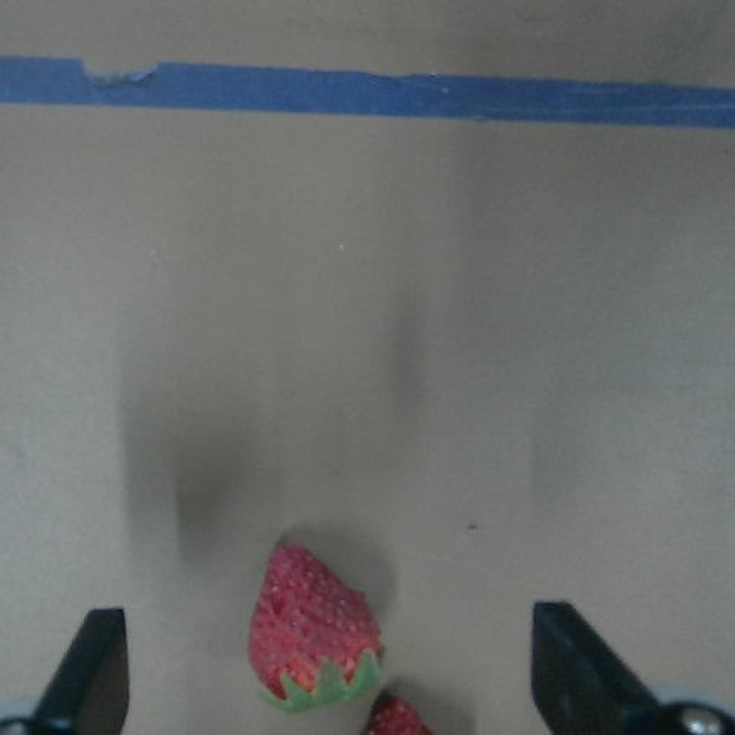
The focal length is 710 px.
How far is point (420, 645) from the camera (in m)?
0.20
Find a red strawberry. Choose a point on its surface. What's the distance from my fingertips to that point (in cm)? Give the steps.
Where the fingertips would meet: at (325, 625), depth ~ 16.0 cm
Red strawberry: at (316, 646), depth ~ 16.3 cm
Forward = object depth - fingertip depth = 16.3 - 16.0 = 0.3 cm
Right of the fingertips ~ -0.2 cm
Down from the fingertips ~ 0.6 cm
Straight-line distance = sqrt(forward**2 + right**2 + down**2) = sqrt(0.3**2 + (-0.2)**2 + 0.6**2) = 0.7 cm
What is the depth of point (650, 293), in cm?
18.7
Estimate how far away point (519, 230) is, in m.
0.18
